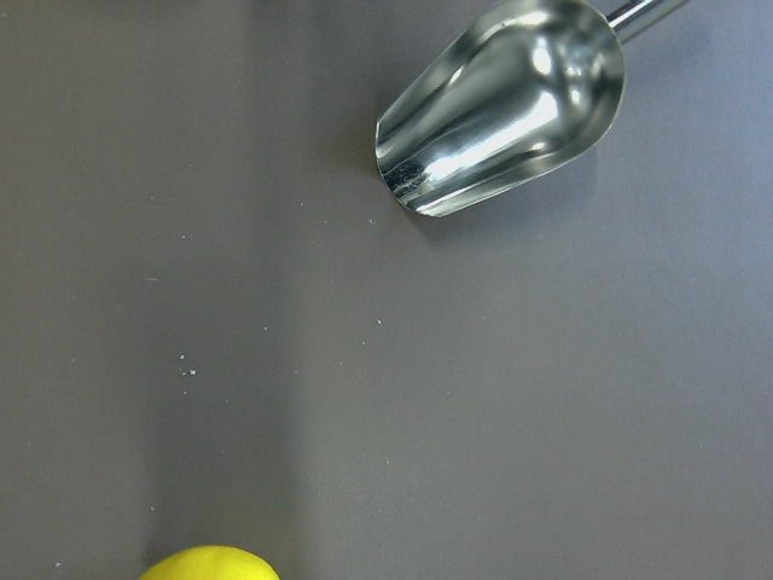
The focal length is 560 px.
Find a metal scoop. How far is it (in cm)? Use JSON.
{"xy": [509, 109], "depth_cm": 32.6}
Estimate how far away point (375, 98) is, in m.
0.350
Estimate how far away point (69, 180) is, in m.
0.342
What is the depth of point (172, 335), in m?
0.343
